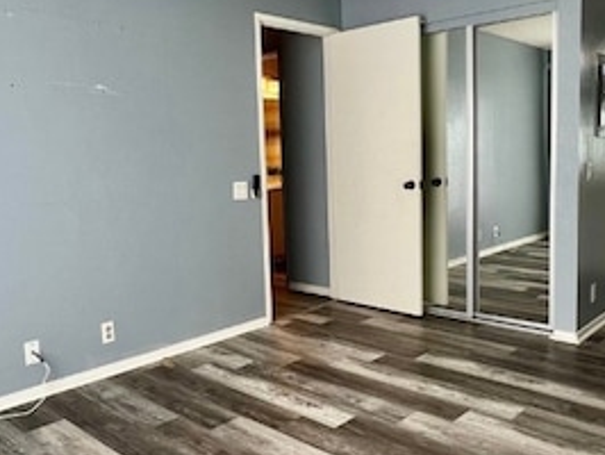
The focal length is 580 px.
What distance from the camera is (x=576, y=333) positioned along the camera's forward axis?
3.62 m

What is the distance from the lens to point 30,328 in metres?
3.04

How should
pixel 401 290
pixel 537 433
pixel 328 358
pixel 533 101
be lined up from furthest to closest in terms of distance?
pixel 533 101
pixel 401 290
pixel 328 358
pixel 537 433

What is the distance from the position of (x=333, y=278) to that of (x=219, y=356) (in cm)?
148

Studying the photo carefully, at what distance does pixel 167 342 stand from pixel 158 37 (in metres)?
1.85

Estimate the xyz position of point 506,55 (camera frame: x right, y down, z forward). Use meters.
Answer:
(1.78, -1.49, 4.97)

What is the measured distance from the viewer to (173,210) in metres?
3.62

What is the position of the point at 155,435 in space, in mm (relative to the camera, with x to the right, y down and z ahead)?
(-656, 936, 2639)

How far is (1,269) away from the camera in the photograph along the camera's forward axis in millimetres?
2920

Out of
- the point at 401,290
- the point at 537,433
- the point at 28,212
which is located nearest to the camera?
the point at 537,433

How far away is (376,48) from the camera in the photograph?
4.25 meters

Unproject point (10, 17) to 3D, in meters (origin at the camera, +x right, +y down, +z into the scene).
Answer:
(-1.43, -1.03, 2.87)

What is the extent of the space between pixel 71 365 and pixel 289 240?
243 cm

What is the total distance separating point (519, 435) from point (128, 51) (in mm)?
2834

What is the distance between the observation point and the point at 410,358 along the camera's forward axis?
3475mm

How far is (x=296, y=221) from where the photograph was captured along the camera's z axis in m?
5.14

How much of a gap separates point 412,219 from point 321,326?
1014 mm

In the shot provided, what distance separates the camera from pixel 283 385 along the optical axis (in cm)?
314

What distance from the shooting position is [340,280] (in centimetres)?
479

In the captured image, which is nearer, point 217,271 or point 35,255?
point 35,255

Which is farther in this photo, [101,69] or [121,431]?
[101,69]

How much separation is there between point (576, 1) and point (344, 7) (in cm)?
186

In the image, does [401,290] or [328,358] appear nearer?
[328,358]
